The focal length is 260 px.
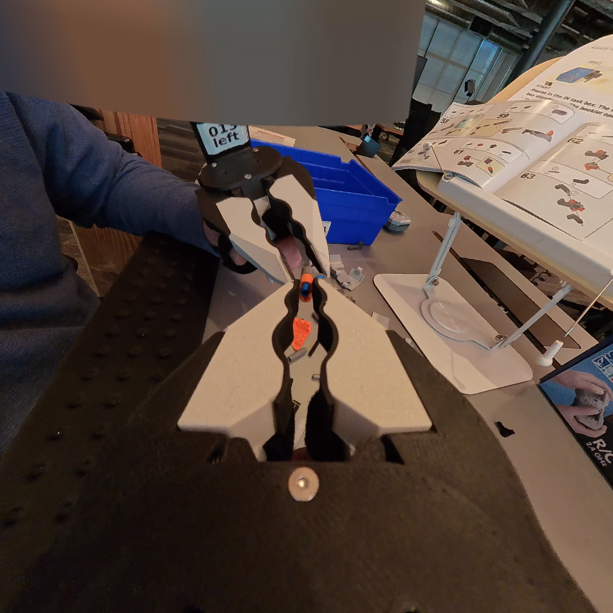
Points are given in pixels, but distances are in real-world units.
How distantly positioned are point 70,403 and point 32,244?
0.455 feet

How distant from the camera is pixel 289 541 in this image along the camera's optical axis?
4.2 cm

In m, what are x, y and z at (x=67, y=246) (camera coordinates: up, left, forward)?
(0.296, 1.174, 1.264)

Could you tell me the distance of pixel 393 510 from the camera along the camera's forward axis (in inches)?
1.81

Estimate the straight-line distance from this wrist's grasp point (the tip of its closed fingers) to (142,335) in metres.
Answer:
0.18

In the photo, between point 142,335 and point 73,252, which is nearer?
point 142,335

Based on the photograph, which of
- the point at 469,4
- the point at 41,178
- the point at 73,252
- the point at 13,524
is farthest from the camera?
the point at 469,4

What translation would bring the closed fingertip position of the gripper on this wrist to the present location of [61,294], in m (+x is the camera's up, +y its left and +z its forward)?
(-0.004, 0.233, 0.092)

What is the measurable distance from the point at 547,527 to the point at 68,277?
1.661ft

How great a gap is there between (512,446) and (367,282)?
0.888 ft

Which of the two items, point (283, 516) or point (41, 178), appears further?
point (41, 178)

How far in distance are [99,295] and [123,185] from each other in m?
0.58

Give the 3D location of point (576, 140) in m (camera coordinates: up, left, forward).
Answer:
(0.175, -0.283, 0.270)

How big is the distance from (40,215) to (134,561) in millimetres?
299

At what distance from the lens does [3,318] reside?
19.4 cm

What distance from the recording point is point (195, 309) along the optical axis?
0.28 m

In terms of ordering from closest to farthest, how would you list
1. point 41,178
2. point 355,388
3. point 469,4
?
point 355,388 → point 41,178 → point 469,4

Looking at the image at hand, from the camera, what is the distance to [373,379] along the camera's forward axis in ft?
0.25

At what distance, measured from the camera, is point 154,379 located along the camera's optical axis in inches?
8.32

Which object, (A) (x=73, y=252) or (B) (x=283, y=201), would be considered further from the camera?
(A) (x=73, y=252)

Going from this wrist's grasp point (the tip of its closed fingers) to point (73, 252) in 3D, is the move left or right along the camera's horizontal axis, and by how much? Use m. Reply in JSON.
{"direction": "left", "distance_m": 1.120}

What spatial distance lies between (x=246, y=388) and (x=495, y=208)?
0.32 meters

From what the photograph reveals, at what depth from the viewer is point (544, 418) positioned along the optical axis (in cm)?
31.1

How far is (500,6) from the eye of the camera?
15.175 feet

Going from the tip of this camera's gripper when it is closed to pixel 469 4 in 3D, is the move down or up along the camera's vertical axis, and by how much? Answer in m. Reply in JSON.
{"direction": "up", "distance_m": 5.618}

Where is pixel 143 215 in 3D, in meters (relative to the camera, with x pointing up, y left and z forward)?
(0.120, 0.216, 0.341)

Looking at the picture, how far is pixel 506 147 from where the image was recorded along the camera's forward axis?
288 mm
